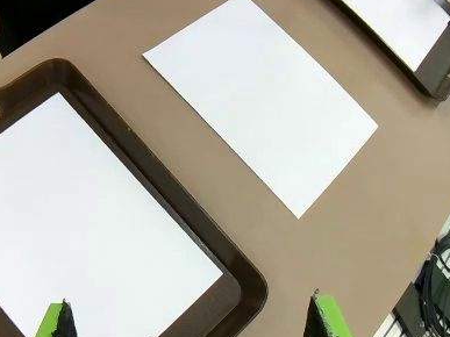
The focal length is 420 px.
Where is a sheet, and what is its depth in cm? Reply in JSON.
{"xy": [247, 77], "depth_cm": 56.5}
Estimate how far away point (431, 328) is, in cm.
64.6
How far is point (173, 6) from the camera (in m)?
0.580
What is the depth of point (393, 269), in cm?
52.2
